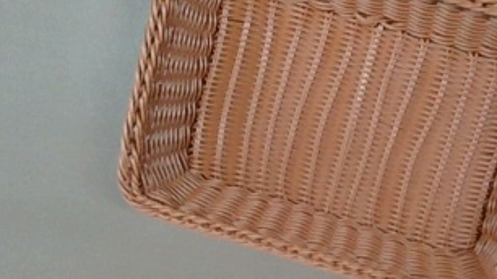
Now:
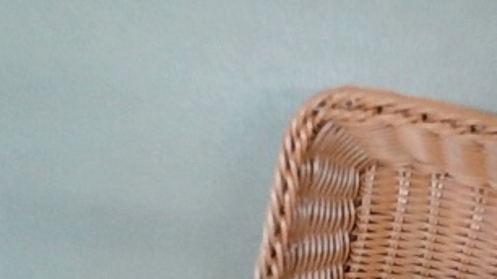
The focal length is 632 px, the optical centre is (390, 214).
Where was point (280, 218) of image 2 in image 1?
[161, 3]
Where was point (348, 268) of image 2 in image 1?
[211, 59]
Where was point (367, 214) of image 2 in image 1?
[226, 20]
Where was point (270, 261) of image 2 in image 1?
[153, 32]
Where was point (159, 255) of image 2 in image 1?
[71, 49]
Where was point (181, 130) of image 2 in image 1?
out of view
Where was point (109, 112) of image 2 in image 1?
out of view
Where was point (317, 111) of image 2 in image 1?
out of view
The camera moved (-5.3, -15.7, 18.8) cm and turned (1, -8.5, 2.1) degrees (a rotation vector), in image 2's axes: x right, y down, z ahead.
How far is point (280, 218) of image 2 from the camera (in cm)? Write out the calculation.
In image 1: (161, 3)
Lens distortion: small
Without the rotation = (161, 3) rotated by (-1, 8.5, -2.1) degrees = (256, 30)
Disparity in y = 30 - 218 = -188 px
Pixels from centre = 30 - 214 = -184 px
Depth = (focal length * move down - pixels from centre * move ahead) / disparity = (632 * (-15.7) - (-184) * 18.8) / (-188) = (-9922.4 - (-3459.2)) / (-188) = -6463.2 / (-188) = 34.4 cm
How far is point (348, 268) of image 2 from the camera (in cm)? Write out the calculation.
In image 1: (211, 59)
Lens distortion: small
Without the rotation = (211, 59) rotated by (-1, 8.5, -2.1) degrees = (304, 80)
Disparity in y = 80 - 268 = -188 px
Pixels from centre = 80 - 214 = -134 px
Depth = (focal length * move down - pixels from centre * move ahead) / disparity = (632 * (-15.7) - (-134) * 18.8) / (-188) = (-9922.4 - (-2519.2)) / (-188) = -7403.2 / (-188) = 39.4 cm
